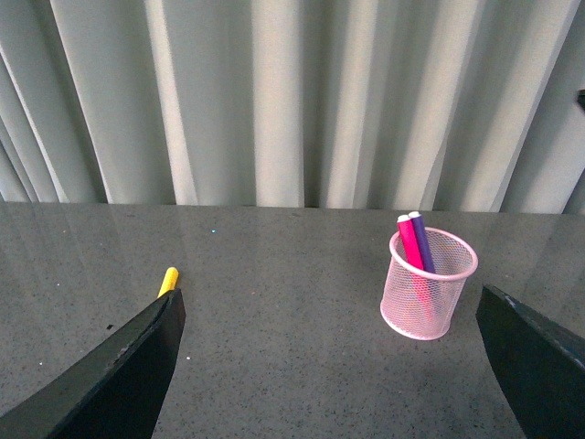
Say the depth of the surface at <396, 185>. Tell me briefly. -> 66.6 centimeters or so.
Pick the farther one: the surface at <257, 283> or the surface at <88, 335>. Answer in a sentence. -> The surface at <257, 283>, it's more distant.
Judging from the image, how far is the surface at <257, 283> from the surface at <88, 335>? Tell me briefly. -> Roughly 20.3 centimeters.
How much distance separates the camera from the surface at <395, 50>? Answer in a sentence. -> It's about 55.3 centimeters away.
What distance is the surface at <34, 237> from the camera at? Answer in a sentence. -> That's 56.8 centimeters.
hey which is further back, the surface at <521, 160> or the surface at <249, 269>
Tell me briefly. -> Looks like the surface at <521, 160>.
